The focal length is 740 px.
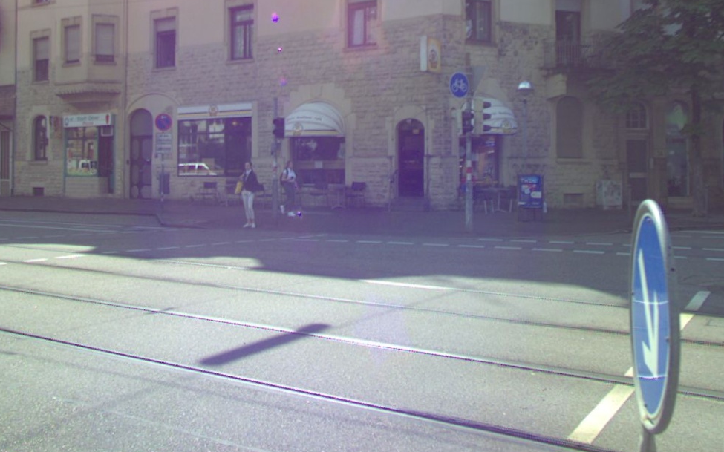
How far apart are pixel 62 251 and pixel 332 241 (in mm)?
5436

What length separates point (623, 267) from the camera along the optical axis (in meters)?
11.3

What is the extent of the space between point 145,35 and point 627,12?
17.8 metres

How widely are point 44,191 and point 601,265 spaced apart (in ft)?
88.0

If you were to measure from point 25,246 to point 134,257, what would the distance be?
2983 mm

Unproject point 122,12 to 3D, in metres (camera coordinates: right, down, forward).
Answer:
(-9.74, -8.42, 28.68)

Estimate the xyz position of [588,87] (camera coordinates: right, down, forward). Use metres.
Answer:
(7.47, -4.53, 25.22)

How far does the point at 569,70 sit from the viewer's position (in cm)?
2378

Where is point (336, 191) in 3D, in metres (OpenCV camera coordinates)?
(-0.87, -1.12, 24.31)

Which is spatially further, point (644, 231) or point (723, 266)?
point (644, 231)

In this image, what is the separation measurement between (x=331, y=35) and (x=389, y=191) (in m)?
5.44

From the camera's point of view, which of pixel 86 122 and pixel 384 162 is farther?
pixel 86 122

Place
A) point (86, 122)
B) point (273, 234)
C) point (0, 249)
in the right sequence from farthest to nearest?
point (86, 122) → point (273, 234) → point (0, 249)

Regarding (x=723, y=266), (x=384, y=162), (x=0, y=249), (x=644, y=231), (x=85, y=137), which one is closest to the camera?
(x=723, y=266)

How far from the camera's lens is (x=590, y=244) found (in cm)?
1490

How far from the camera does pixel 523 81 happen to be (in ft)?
79.0

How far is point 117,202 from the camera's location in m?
27.8

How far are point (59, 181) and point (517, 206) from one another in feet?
63.2

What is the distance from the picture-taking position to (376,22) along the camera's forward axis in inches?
951

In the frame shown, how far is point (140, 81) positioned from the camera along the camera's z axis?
2839 centimetres

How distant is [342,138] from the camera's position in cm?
2934

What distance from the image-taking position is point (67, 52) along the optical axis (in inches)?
1147
